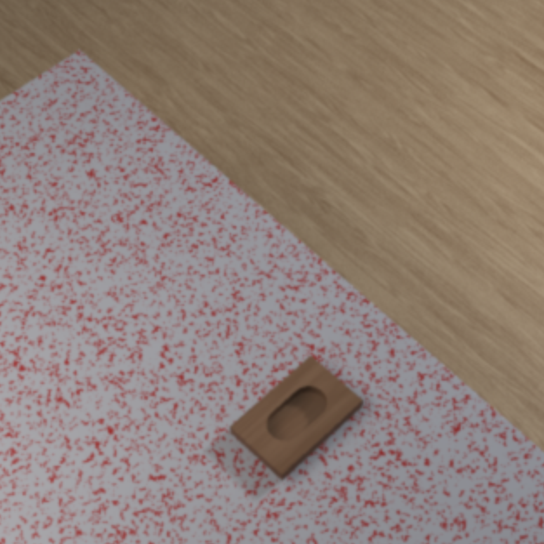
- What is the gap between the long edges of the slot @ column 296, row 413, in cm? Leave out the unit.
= 3.7
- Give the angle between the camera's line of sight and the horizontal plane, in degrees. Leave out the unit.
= 56
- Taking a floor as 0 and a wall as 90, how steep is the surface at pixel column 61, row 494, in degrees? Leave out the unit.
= 0
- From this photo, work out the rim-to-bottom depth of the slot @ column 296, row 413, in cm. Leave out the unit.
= 1.3
